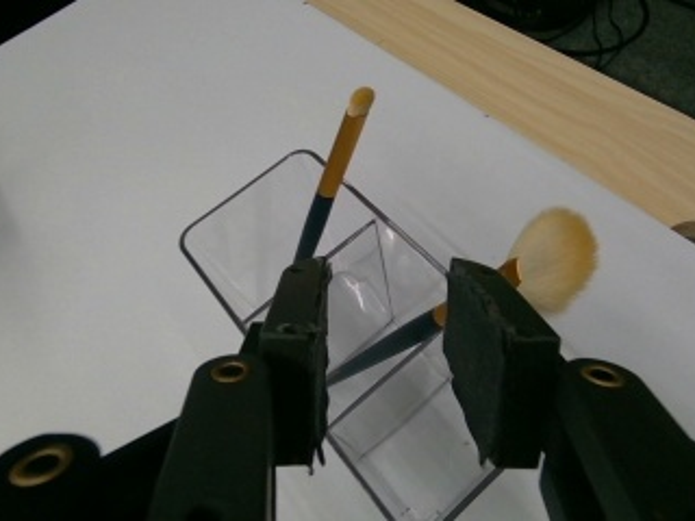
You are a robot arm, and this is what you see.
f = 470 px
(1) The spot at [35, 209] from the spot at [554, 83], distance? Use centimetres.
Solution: approx 38.9 centimetres
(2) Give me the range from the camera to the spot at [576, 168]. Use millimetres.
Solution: I'd say 307 millimetres.
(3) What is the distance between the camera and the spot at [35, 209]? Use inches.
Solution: I'd say 13.3 inches.
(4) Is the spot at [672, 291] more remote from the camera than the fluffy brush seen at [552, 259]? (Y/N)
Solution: Y
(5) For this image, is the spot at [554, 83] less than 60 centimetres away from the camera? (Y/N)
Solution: Y
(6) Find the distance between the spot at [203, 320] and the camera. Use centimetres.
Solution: Around 27.0 centimetres.
